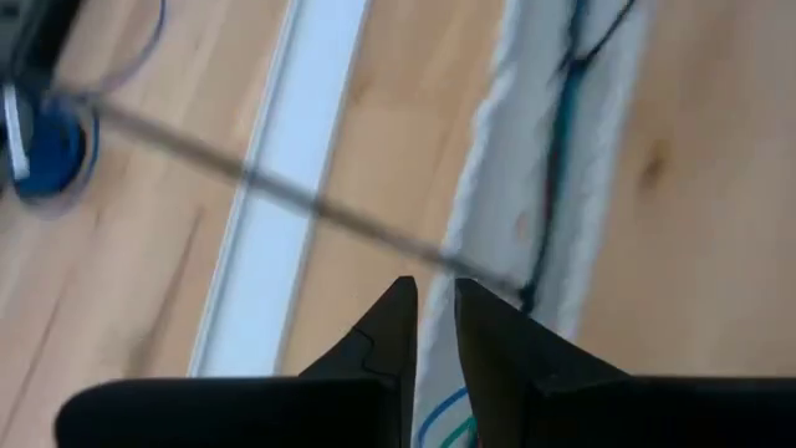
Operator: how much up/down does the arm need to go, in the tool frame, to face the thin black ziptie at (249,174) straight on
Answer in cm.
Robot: 0.5cm up
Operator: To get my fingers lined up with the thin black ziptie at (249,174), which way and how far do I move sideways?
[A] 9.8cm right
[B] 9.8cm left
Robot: B
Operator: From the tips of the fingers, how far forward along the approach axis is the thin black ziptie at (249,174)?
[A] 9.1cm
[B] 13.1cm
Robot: B
